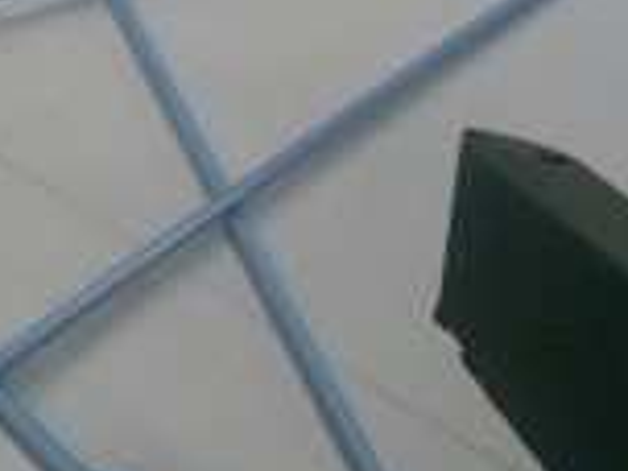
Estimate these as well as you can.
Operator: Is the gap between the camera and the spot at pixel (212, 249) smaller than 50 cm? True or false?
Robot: True
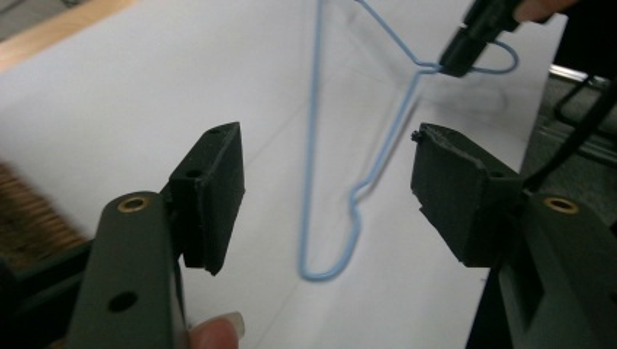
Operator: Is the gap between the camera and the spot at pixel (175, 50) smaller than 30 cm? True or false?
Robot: False
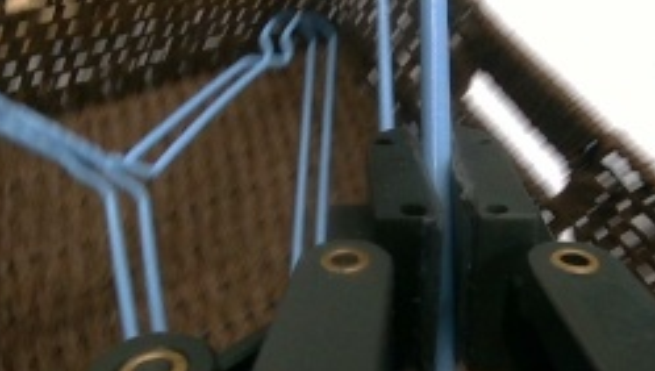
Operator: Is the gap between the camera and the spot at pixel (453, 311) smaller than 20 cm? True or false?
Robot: True
